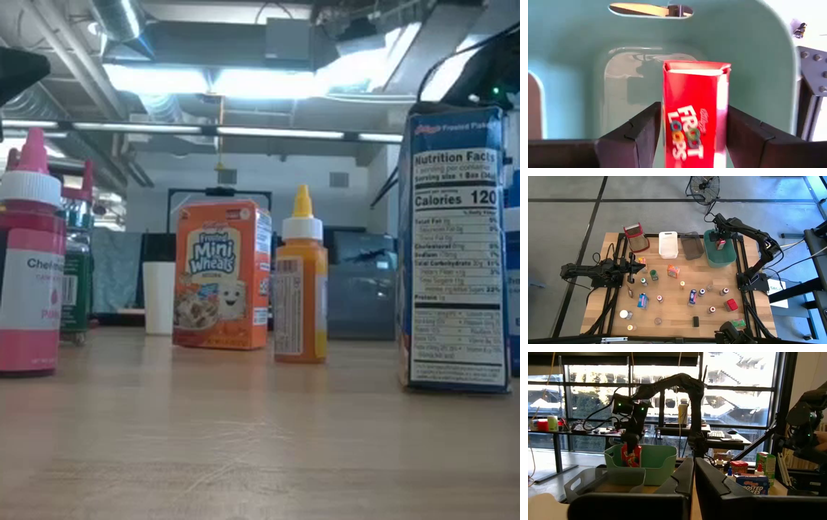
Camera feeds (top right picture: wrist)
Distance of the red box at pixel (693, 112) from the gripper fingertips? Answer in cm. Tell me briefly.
Close to 3.0 centimeters.
